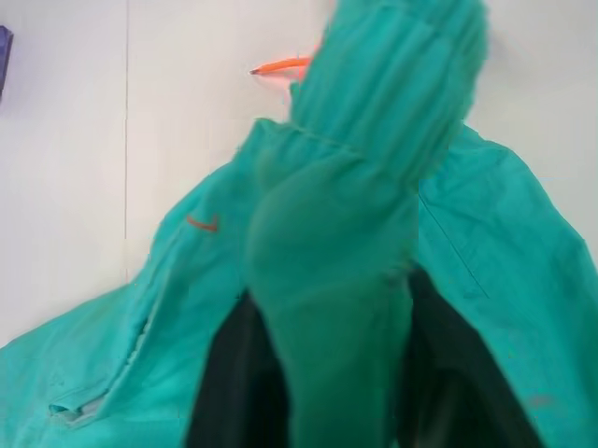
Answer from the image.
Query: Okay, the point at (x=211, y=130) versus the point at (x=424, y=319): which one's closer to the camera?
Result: The point at (x=424, y=319) is in front.
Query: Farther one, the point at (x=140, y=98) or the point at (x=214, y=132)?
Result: Looks like the point at (x=140, y=98).
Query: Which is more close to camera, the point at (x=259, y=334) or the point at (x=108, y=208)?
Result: The point at (x=259, y=334) sits closer.
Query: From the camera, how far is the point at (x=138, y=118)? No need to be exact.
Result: Roughly 0.31 m from the viewpoint.
